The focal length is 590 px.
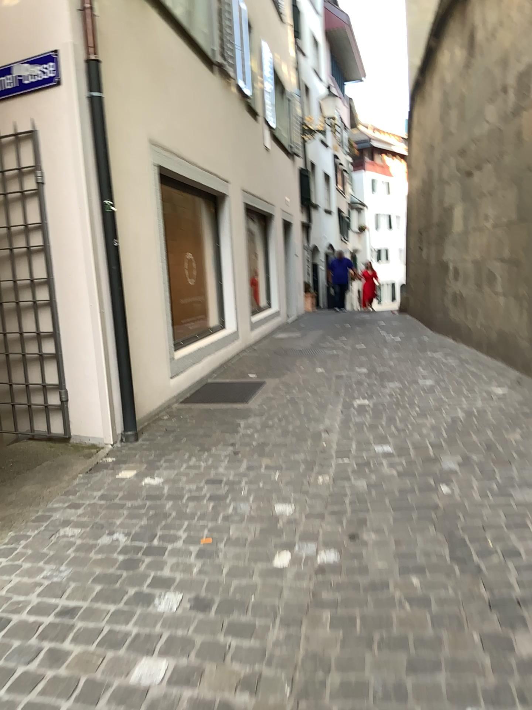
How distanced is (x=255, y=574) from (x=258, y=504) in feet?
2.15

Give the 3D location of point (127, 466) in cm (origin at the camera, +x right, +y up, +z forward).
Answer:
(-85, -74, 366)

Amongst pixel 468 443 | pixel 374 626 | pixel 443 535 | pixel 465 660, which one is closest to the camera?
pixel 465 660

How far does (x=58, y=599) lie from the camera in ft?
7.18

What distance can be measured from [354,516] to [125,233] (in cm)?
270

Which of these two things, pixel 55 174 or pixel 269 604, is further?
pixel 55 174

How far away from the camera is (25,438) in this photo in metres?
4.43

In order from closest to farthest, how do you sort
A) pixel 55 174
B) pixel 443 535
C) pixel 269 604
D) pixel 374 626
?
pixel 374 626 → pixel 269 604 → pixel 443 535 → pixel 55 174

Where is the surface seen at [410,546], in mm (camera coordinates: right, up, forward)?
(606, -830, 2465)

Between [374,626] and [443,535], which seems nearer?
[374,626]

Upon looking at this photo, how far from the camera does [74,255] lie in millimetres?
3947

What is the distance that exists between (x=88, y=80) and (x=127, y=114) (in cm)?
68

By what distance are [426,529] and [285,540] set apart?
0.62 meters

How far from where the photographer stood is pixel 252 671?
180 centimetres

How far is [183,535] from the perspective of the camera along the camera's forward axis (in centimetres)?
267

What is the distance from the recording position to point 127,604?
214cm

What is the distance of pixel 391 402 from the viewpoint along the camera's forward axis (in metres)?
4.76

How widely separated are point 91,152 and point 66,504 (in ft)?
7.29

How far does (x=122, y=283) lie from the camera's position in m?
4.17

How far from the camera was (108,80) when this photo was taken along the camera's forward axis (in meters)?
3.98

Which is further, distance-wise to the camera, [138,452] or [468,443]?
[138,452]

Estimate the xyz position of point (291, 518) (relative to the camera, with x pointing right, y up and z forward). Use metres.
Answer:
(0.12, -0.82, 2.82)

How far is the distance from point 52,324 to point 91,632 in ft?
8.40
